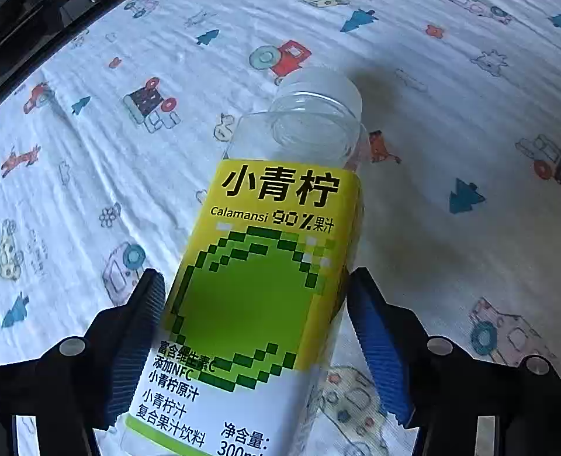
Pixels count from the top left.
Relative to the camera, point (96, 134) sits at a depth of 211 mm.
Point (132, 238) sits 173 mm from the camera.
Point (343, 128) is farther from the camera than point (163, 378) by 30 mm.
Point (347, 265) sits 109 mm from the camera.
